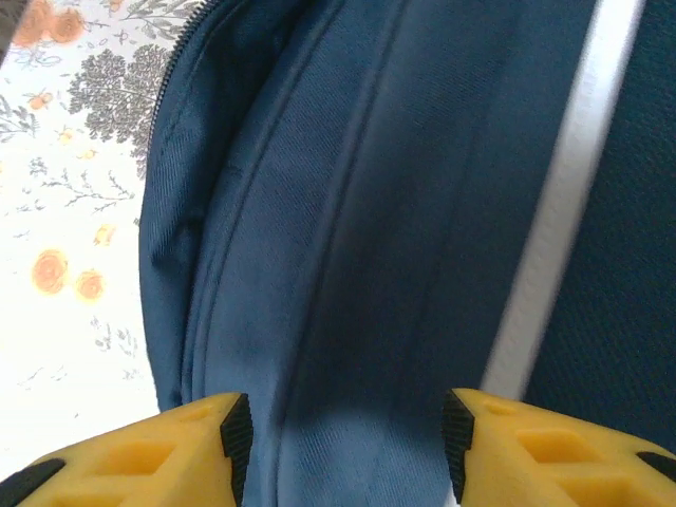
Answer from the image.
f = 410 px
- What's the fingertip-to-target distance if the target is the backpack seen at x=351, y=152?
[A] 2.6 inches [B] 8.3 inches [C] 14.8 inches [D] 4.6 inches
- [A]
- Give the lateral move that would center the gripper on the zipper seen at x=182, y=41.
[A] left 1.9 inches [B] right 1.9 inches
- [A]
- Along the gripper's forward direction, how far do the fingertips have left to the zipper seen at x=182, y=41?
[A] 1.7 inches [B] 4.1 inches [C] 2.6 inches
- [C]
